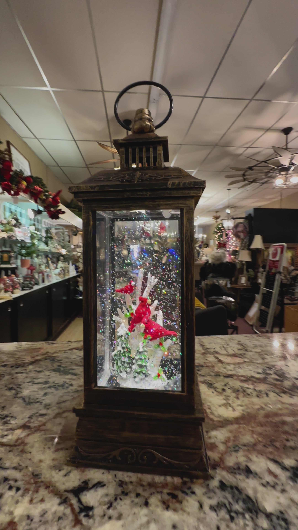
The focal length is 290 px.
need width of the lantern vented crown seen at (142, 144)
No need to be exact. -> 4 cm
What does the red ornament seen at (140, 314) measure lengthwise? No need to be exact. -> 3 cm
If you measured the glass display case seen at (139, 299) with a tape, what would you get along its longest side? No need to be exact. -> 13 cm
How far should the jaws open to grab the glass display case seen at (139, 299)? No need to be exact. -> 6 cm
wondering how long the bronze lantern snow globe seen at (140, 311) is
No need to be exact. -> 27 cm
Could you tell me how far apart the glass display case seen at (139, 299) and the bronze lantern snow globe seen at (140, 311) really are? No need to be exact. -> 1 cm
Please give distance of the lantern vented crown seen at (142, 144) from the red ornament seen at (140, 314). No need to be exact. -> 12 cm
